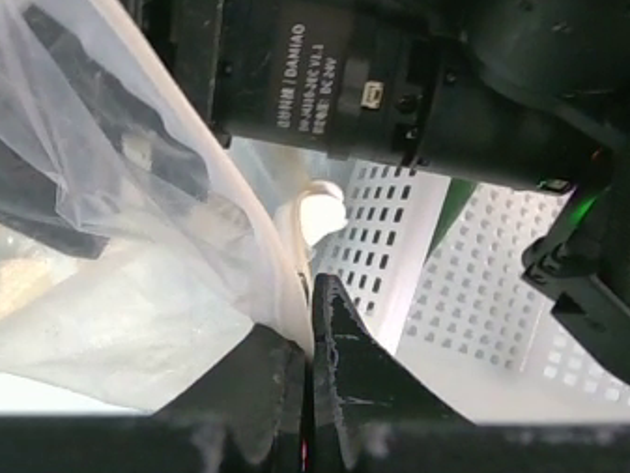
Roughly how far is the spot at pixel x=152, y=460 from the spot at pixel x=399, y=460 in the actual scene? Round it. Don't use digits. One centimetre.
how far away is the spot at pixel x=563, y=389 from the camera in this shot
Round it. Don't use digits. Forty-eight centimetres.
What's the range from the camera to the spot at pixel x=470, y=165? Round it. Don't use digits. Nineteen centimetres.
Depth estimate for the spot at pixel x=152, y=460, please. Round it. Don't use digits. Three centimetres.
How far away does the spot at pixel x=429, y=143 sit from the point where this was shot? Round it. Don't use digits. Nineteen centimetres.
